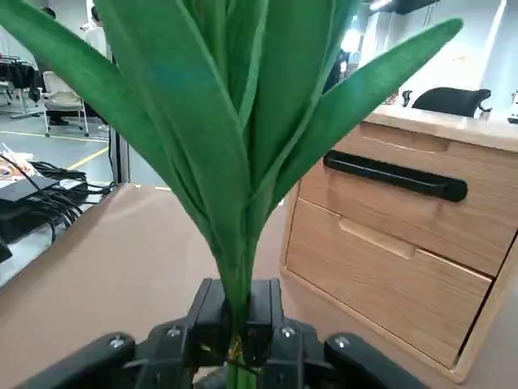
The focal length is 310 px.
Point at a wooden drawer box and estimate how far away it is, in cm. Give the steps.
Pixel: (425, 299)
Opposite edges: (290, 243), (470, 324)
Apparent size = √((470 - 290)² + (324 - 243)²) = 197 px
Actual size ≈ 29.8 cm
Distance = focal length · actual size / apparent size = 310 · 29.8 / 197 = 46.9 cm
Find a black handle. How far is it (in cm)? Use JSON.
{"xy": [452, 190], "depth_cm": 38.0}
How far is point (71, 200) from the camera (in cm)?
75.9
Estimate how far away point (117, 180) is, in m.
0.89
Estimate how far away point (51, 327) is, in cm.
43.5
